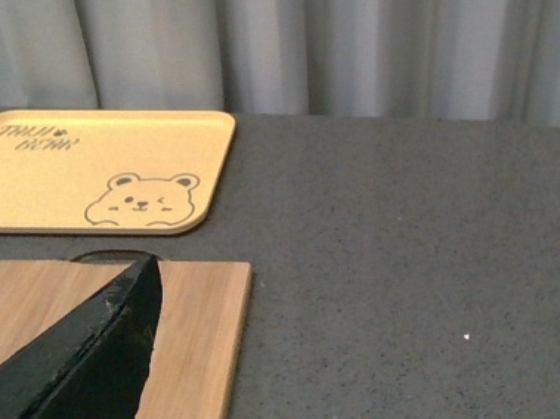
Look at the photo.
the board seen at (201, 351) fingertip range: 34.6cm
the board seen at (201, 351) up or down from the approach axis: down
